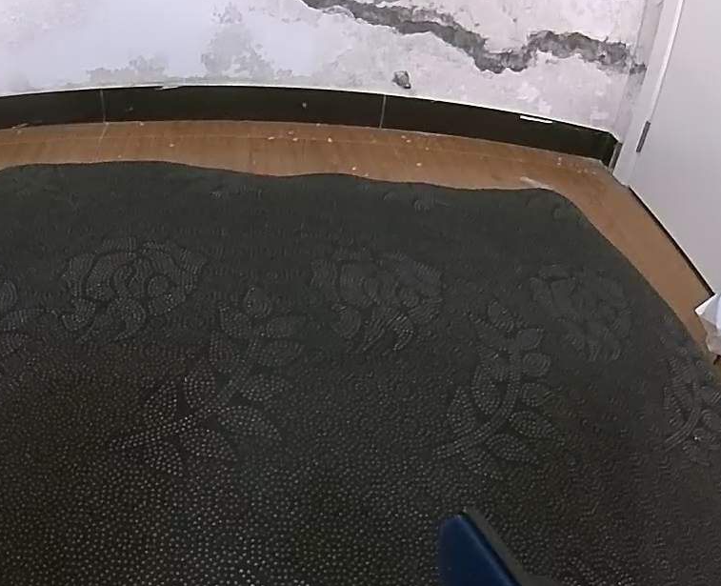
Q: What distance separates pixel [479, 30] from the camera?
A: approximately 155.3 cm
Q: Pixel [516, 550] is how far from the camera?
A: approximately 26.4 cm
Q: Tell me the distance between pixel [510, 430] and the bare cloth at [202, 355].
A: approximately 18.3 cm
Q: How distant is pixel [217, 562] from pixel [479, 30]?
A: approximately 164.1 cm
Q: Where along the depth axis is the bare cloth at [202, 355], counting from the camera?
A: approximately 32.2 cm
Q: how much further back is pixel [612, 174] compared to pixel [61, 66]
A: approximately 42.2 cm
Q: Depth estimate for pixel [650, 176], please.
A: approximately 164.3 cm
Q: Find the distance between pixel [516, 550] and pixel [612, 174].
A: approximately 181.2 cm
